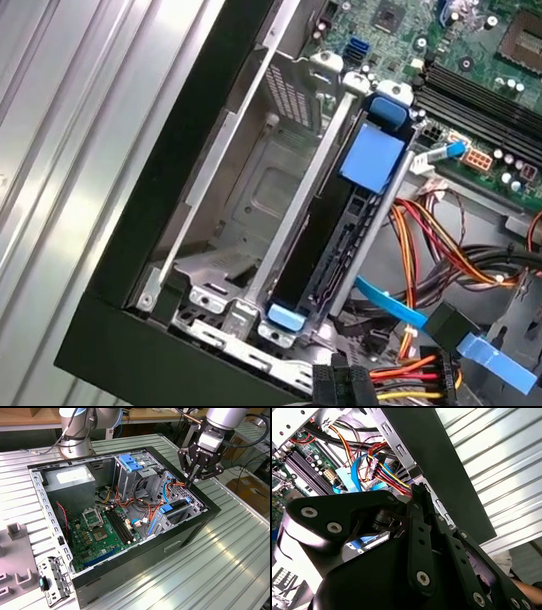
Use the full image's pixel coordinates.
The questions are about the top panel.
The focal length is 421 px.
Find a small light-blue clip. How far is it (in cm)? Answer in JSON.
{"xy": [285, 317], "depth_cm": 19.0}
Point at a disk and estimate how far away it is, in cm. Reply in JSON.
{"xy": [332, 242], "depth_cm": 19.8}
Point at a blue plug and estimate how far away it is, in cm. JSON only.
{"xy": [456, 149], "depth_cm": 28.7}
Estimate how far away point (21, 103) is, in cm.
35.4
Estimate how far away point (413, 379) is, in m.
0.174
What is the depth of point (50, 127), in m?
0.355
